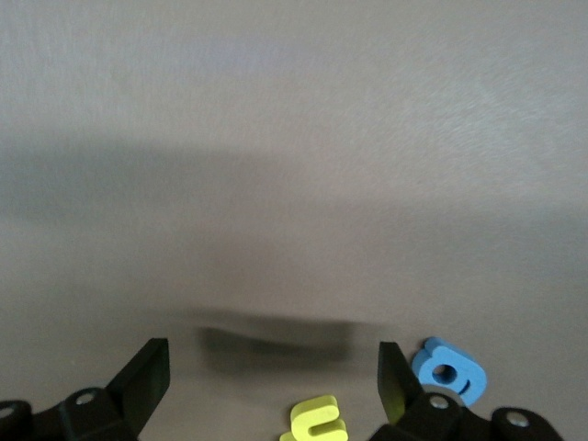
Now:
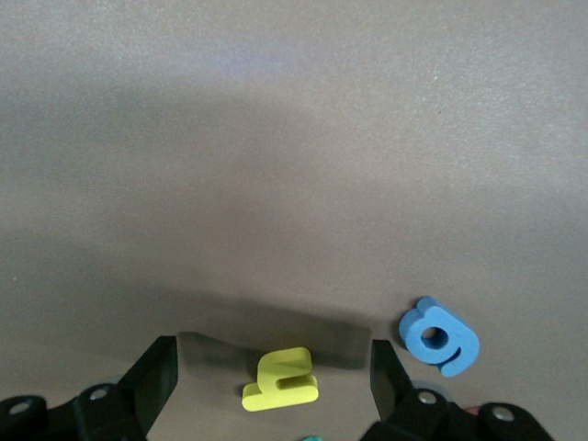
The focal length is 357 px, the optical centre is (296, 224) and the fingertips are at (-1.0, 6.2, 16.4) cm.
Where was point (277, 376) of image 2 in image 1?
[308, 424]
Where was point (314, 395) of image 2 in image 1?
[344, 438]
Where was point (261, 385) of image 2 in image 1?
[295, 434]
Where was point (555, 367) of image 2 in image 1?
[561, 388]
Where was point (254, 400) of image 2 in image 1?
out of view
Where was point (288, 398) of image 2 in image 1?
out of view
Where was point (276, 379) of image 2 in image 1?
[308, 427]
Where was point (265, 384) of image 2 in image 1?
[299, 432]
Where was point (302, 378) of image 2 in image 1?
[332, 424]
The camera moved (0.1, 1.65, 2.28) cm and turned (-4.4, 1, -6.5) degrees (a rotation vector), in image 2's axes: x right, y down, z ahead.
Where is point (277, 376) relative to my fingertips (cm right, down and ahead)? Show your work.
In image 1: (308, 424)
Lens distortion: small, but the parallax is too slight for a reliable depth
Depth ≈ 15.0 cm
Right of the camera = (x - centre x) × depth / focal length = (277 - 296) × 15.0 / 357 = -0.8 cm
Down from the camera = (y - centre y) × depth / focal length = (376 - 224) × 15.0 / 357 = 6.4 cm
Offset = (right, down, depth) - fingertips = (-0.8, 6.4, 15.0) - (-1.0, 6.2, 16.4) = (0.2, 0.2, -1.4) cm
Would closing now pinch that exact spot? yes
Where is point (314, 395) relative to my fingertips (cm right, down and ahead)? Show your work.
In image 1: (344, 438)
Lens distortion: small
With the camera's turn undone = (344, 438) rotated by (4.4, -1, 6.5) degrees = (314, 406)
Shift in y = 406 - 395 = 11 px
Pixels from centre = 406 - 224 = 182 px
Depth = (focal length × move down - pixels from centre × move ahead) / shift = (357 × 1.65 - 182 × 2.28) / 11 = (589.05 - 414.96) / 11 = 174.09 / 11 = 15.8 cm
Right of the camera = (x - centre x) × depth / focal length = (314 - 296) × 15.8 / 357 = 0.8 cm
Down from the camera = (y - centre y) × depth / focal length = (395 - 224) × 15.8 / 357 = 7.6 cm
Offset = (right, down, depth) - fingertips = (0.8, 7.6, 15.8) - (-1.0, 6.2, 16.4) = (1.8, 1.4, -0.6) cm
Would closing now pinch that exact spot? maybe
